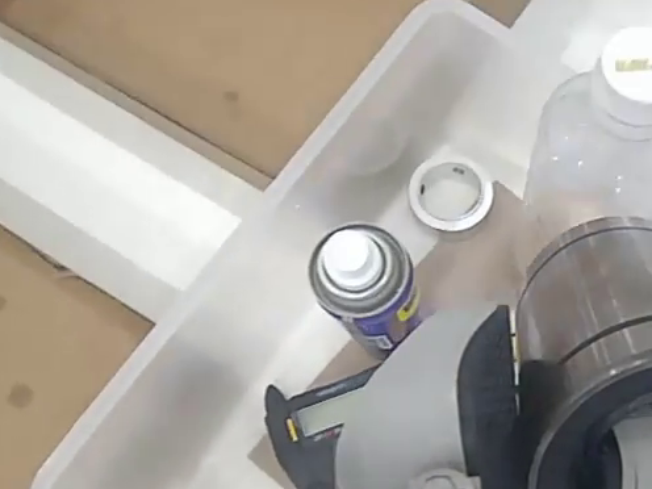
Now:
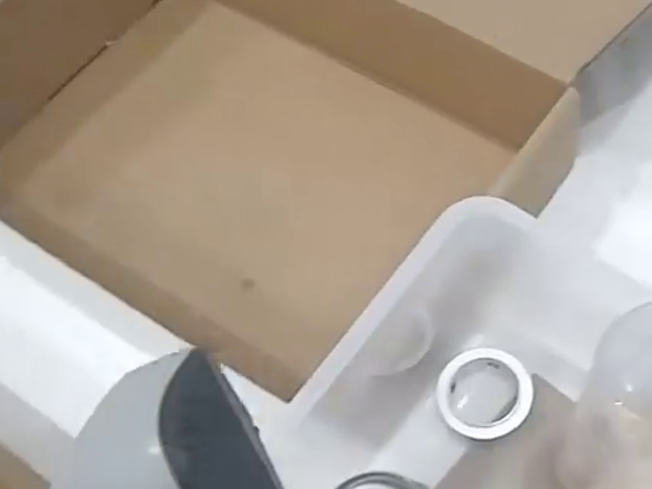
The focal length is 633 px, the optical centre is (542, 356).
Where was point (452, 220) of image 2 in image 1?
[419, 18]
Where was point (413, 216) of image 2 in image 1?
[384, 37]
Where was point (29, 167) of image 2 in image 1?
out of view
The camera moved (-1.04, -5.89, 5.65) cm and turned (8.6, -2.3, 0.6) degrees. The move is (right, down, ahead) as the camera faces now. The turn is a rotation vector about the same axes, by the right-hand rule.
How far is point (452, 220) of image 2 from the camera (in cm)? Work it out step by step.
Match in image 1: (419, 18)
Lens distortion: too large to triangulate
Depth ≈ 26.2 cm
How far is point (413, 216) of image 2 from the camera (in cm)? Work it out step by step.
Match in image 1: (384, 37)
Lens distortion: too large to triangulate
Depth ≈ 37.3 cm
